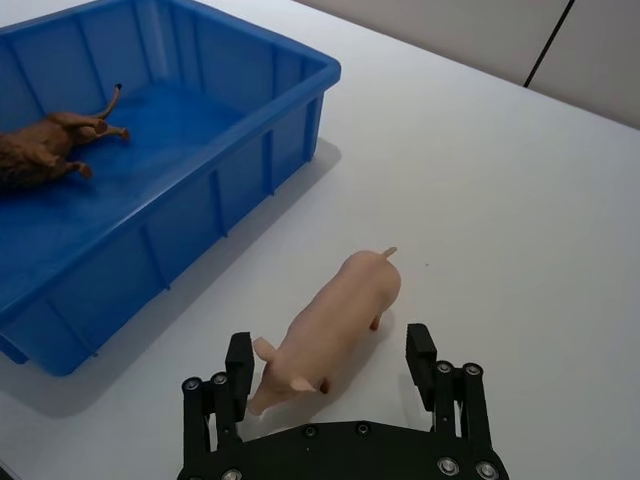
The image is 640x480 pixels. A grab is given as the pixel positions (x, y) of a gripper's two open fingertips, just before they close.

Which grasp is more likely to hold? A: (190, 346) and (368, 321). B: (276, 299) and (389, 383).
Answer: B

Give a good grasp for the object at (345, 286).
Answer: [[288, 310], [371, 377]]

